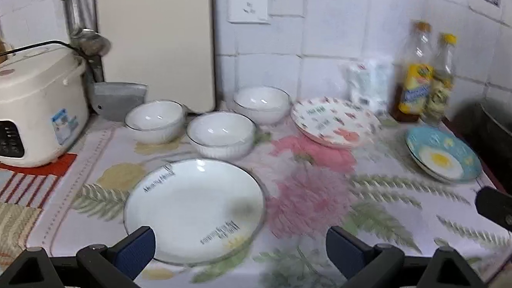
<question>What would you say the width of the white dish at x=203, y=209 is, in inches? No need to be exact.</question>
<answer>about 8 in</answer>
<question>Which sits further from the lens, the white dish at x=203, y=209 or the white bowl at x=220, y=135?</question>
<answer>the white bowl</answer>
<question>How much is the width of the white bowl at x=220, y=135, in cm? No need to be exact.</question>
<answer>about 13 cm</answer>
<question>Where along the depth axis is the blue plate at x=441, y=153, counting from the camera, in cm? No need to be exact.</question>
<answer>about 54 cm</answer>
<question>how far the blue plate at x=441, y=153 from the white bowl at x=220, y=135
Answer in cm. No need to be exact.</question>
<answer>about 50 cm</answer>
